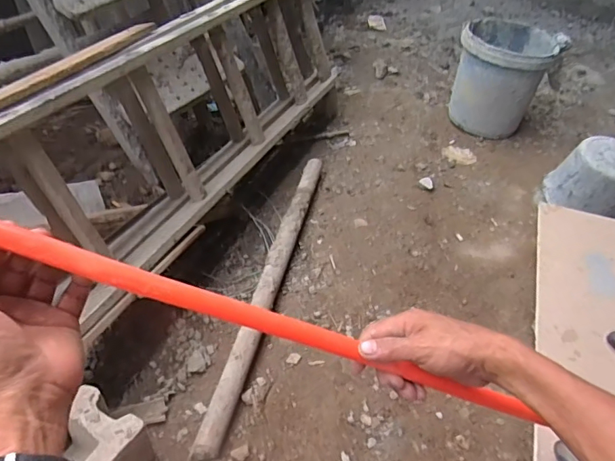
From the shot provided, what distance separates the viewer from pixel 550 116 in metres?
1.700

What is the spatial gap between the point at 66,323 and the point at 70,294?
0.089ft

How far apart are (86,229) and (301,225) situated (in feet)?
1.765

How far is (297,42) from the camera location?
5.091 ft

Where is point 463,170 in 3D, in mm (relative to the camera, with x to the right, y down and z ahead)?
(492, -190, 1469)

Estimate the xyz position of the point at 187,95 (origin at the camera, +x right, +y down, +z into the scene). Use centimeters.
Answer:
(-32.5, -36.9, 132.1)

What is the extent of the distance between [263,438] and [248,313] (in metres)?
0.561

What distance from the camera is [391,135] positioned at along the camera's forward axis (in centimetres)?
159.9

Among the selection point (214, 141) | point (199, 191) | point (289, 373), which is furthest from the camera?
point (214, 141)

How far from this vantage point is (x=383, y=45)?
2026mm

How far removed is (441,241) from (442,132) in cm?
53.0

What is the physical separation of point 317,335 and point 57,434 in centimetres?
21.9

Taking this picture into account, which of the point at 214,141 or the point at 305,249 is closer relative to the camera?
the point at 305,249

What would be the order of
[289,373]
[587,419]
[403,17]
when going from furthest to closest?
1. [403,17]
2. [289,373]
3. [587,419]

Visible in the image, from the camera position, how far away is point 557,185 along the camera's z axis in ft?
4.313

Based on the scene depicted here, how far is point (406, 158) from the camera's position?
4.973ft

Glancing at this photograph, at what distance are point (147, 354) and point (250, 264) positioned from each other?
314 millimetres

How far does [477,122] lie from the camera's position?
1563 millimetres

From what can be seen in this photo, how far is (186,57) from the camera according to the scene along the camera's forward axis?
1352 mm

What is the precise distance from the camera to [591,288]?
841 millimetres

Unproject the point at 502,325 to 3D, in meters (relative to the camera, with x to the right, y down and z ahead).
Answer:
(0.454, 0.222, 1.085)

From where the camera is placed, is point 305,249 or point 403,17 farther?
point 403,17
